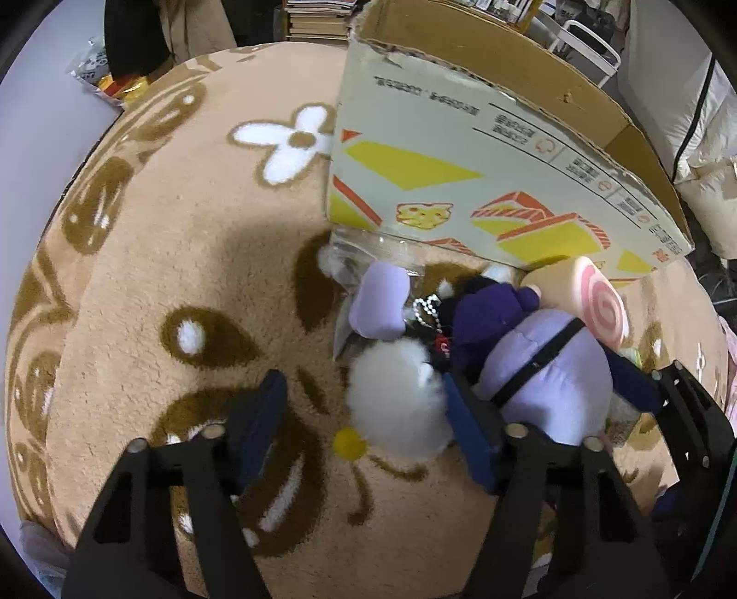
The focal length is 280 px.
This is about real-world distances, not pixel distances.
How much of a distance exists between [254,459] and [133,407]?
116 mm

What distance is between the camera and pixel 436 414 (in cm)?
10.8

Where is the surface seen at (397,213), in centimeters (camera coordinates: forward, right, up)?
(14.2, 1.7, 4.6)

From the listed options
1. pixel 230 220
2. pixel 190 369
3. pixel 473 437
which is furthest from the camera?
pixel 230 220

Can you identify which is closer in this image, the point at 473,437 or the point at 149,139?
the point at 473,437

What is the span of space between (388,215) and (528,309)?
3.47 inches

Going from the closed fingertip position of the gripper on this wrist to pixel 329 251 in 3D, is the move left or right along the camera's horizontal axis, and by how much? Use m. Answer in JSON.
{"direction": "left", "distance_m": 0.019}

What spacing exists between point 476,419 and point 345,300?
0.094 meters

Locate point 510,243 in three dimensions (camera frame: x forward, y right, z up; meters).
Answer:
(0.149, 0.086, 0.034)

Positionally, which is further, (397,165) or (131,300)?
(131,300)

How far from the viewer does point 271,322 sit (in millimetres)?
144

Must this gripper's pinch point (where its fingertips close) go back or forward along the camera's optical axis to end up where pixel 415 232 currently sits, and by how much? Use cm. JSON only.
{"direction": "forward", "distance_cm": 2.8}

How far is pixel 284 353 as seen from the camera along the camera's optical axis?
0.142 m

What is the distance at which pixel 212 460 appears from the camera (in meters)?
0.061

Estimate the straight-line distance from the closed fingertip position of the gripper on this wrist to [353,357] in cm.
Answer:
1.9

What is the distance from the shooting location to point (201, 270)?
0.145 meters

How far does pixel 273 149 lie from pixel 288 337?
0.439ft

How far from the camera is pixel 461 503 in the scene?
0.456 ft

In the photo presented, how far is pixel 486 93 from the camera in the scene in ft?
0.215

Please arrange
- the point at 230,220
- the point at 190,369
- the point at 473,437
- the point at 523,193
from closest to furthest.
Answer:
the point at 473,437 → the point at 523,193 → the point at 190,369 → the point at 230,220

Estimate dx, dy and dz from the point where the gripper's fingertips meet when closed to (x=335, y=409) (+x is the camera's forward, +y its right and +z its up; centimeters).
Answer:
(1.1, -1.5, -2.3)

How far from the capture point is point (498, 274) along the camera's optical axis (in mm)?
176

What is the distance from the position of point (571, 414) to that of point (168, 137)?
1.080 ft

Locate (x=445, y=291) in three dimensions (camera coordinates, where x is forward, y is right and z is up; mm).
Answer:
(168, 49, 6)

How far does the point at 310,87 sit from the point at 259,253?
0.178 meters

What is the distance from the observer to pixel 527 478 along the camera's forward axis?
5.4 centimetres

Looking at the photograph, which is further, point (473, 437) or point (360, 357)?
point (360, 357)
